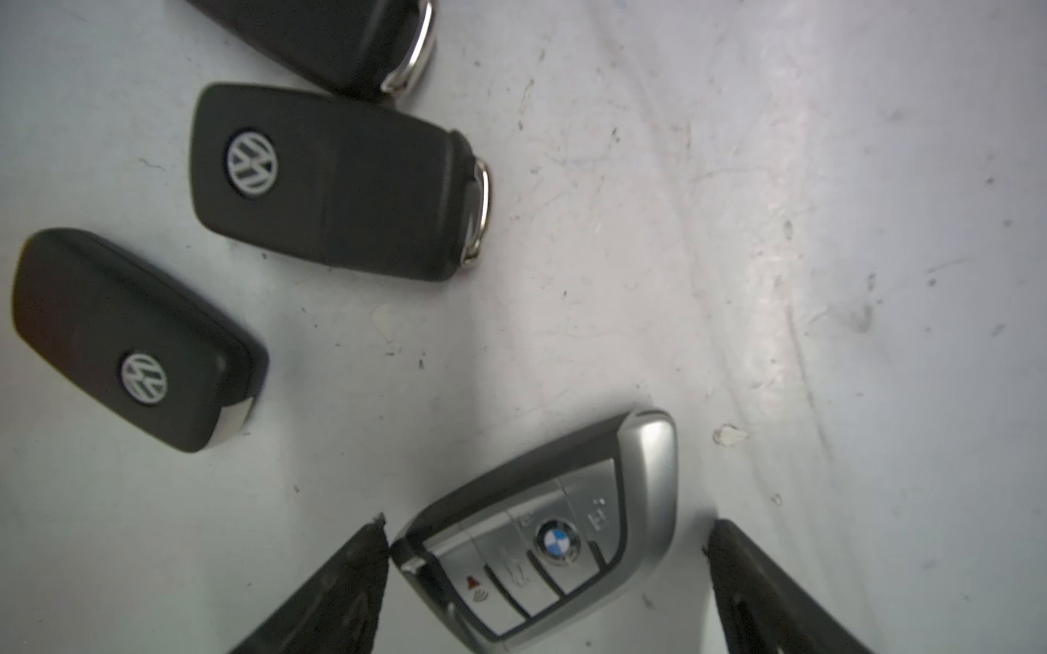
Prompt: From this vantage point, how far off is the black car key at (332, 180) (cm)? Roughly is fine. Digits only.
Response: 8

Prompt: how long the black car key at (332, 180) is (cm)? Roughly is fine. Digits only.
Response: 7

